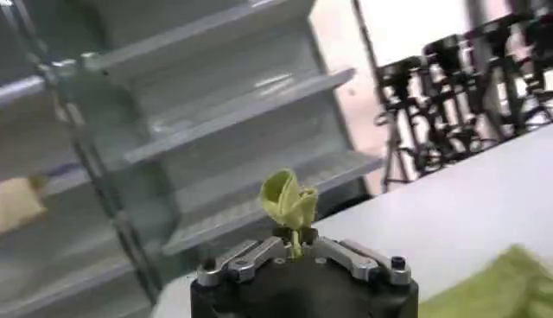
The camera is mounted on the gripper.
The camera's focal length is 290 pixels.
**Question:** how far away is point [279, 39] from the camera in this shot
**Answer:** Close to 139.0 cm.

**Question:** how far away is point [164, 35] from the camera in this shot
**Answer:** Close to 96.8 cm.

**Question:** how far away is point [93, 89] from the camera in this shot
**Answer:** Close to 101.3 cm.

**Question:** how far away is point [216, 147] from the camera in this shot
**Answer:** Close to 137.7 cm.

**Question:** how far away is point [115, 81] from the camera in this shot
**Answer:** Close to 120.1 cm.

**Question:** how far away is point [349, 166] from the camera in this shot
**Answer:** Close to 116.4 cm.

